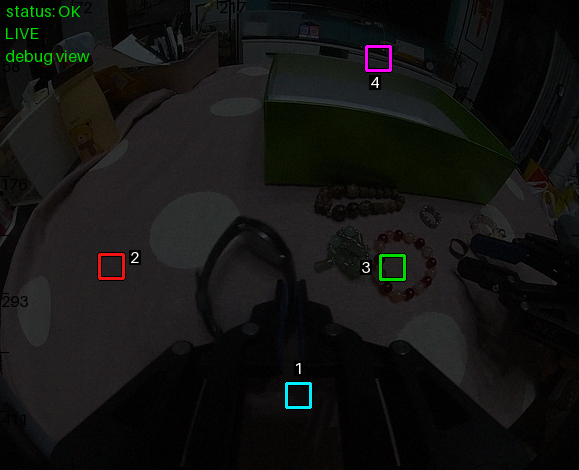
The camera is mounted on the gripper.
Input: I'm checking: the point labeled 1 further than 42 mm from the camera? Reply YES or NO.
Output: YES.
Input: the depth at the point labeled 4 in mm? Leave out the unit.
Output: 1328
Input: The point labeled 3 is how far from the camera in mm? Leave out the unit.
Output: 144
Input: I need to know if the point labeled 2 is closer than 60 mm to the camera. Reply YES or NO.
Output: NO.
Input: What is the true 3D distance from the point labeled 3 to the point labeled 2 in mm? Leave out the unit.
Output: 207
